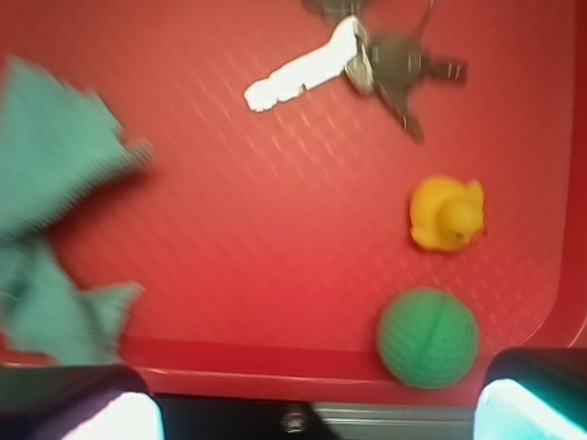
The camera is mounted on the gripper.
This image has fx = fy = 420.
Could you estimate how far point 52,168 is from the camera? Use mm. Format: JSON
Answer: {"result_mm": 172}
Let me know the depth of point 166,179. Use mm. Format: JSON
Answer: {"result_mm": 188}
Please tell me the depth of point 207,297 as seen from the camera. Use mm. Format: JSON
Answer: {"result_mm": 188}
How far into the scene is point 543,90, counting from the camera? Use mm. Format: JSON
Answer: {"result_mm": 201}
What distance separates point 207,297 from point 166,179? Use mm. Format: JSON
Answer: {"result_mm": 56}
